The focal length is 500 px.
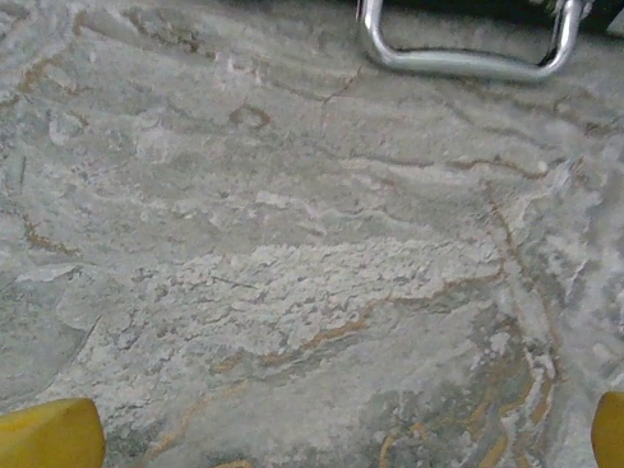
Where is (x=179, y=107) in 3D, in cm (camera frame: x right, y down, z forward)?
(-4.8, -4.6, 18.4)

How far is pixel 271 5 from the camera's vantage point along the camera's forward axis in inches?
8.63

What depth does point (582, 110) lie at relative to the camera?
229 millimetres

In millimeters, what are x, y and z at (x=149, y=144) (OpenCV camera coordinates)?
(-55, -31, 174)

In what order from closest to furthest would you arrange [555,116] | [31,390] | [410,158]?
[31,390] → [410,158] → [555,116]

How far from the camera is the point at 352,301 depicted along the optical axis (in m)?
0.16

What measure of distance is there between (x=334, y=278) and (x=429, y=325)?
0.114 ft

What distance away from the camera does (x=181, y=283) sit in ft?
0.50

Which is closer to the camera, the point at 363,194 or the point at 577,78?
the point at 363,194

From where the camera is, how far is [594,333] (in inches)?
6.80

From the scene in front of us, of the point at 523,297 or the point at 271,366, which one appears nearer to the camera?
the point at 271,366

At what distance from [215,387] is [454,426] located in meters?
0.07

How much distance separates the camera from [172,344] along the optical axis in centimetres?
14.4

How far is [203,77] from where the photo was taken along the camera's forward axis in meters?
0.19

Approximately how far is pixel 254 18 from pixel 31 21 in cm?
8.4

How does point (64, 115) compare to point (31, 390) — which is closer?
point (31, 390)

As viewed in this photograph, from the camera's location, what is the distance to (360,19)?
0.20 metres

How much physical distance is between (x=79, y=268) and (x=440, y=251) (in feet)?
0.39

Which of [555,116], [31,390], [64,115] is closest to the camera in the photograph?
[31,390]

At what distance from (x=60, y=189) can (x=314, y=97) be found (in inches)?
3.84

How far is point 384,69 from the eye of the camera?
0.705ft

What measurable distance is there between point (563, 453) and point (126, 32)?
0.704 feet

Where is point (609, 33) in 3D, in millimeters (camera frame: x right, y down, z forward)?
(156, -105, 249)
